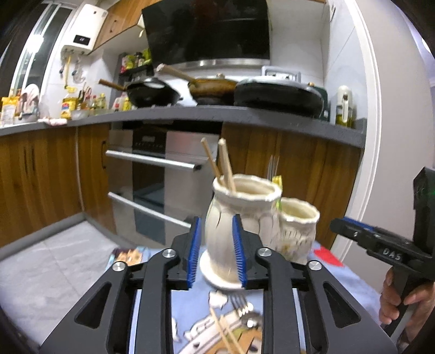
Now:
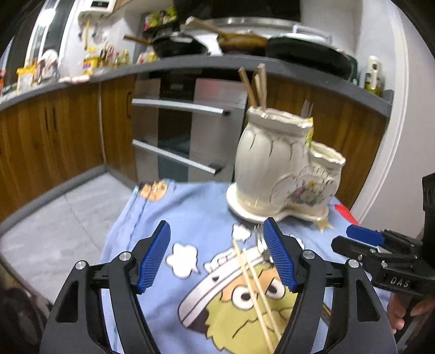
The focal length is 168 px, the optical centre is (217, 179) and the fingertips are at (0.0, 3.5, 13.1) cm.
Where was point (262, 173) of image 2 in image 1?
[232, 247]
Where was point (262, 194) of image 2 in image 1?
[234, 264]
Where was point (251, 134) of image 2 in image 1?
[217, 211]
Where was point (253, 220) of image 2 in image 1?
[228, 288]
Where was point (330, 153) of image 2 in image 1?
[304, 209]
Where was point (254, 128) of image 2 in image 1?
[220, 205]
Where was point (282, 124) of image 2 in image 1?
[247, 202]
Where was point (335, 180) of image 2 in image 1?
[310, 238]
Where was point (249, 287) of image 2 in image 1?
[230, 350]
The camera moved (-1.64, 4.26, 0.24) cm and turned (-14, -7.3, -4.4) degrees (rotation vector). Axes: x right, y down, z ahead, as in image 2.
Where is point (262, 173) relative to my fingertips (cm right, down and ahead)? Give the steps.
Match in image 1: (232, 247)
Lens distortion: too large to triangulate
Estimated depth ~ 18.5 cm
Right of the camera = (x - centre x) * depth / focal length = (262 - 217) * 18.5 / 168 = 5.0 cm
Down from the camera = (y - centre y) * depth / focal length = (173 - 179) * 18.5 / 168 = -0.7 cm
From the fingertips = (right, down, depth) - fingertips = (5.0, -0.7, 18.5) - (0.0, 3.5, 13.1) = (5.0, -4.2, 5.4) cm
Between the fingers? no
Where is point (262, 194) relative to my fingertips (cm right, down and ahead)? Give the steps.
Match in image 1: (234, 264)
Lens distortion: too large to triangulate
Estimated depth ~ 20.0 cm
Right of the camera ~ 5.6 cm
Down from the camera ~ 1.7 cm
From the fingertips = (right, down, depth) - fingertips = (5.6, 1.7, 20.0) - (0.0, 3.5, 13.1) = (5.6, -1.8, 6.9) cm
Between the fingers? no
